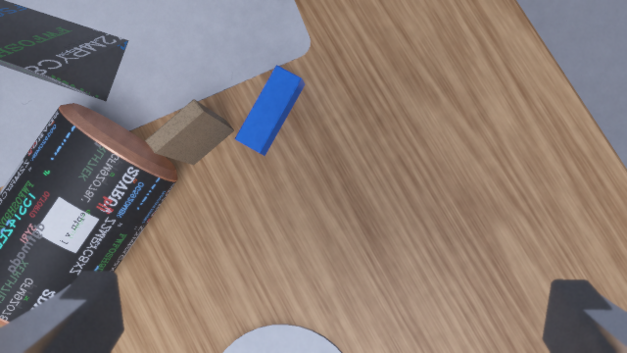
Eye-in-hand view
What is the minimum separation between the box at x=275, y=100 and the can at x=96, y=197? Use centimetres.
about 4 cm
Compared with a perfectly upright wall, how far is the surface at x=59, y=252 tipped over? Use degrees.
about 55°
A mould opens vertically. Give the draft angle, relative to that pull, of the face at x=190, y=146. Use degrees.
about 0°
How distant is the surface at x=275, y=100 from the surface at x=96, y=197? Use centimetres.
about 11 cm
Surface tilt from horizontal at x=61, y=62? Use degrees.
about 55°
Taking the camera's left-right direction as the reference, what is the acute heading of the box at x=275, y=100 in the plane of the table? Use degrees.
about 60°
